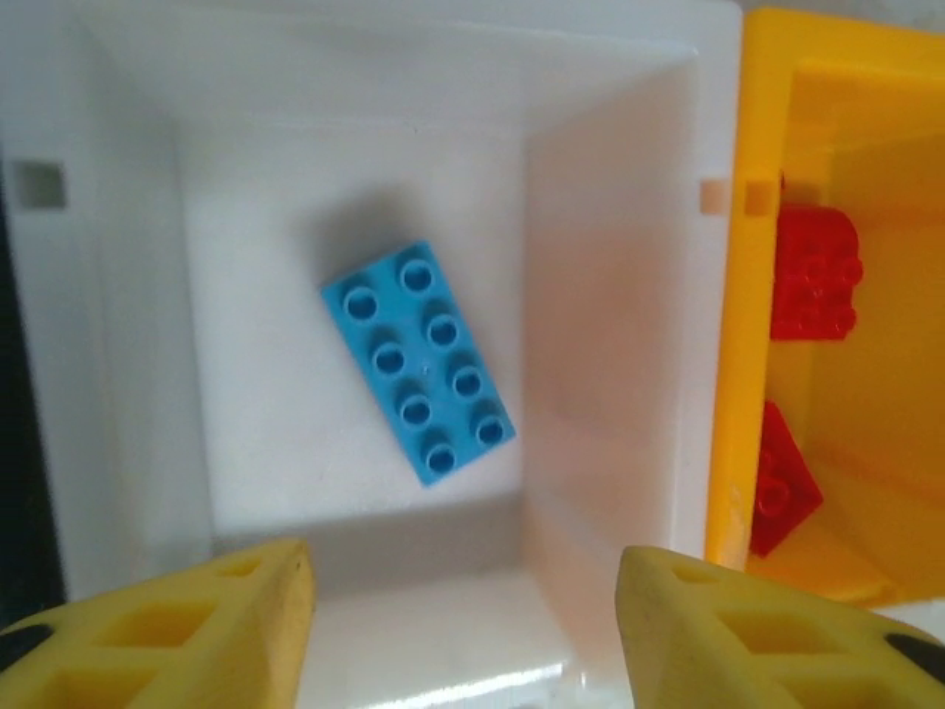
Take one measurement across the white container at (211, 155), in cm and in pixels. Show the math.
Physical span ≈ 12.4 cm
Edges: (30, 353), (715, 353)
Apparent span = 715 − 30 = 685 px
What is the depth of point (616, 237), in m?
0.135
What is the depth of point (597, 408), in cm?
14.9
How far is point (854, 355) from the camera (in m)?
0.196
